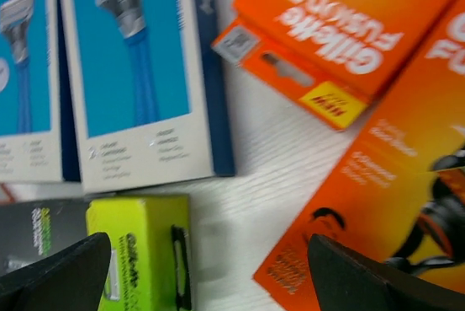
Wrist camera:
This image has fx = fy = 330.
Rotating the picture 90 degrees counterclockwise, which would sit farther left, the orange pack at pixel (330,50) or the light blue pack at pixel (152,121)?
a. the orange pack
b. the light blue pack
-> a
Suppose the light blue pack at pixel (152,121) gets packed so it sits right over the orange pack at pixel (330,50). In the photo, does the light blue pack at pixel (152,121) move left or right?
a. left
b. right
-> b
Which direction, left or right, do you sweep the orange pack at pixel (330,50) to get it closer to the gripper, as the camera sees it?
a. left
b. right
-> a
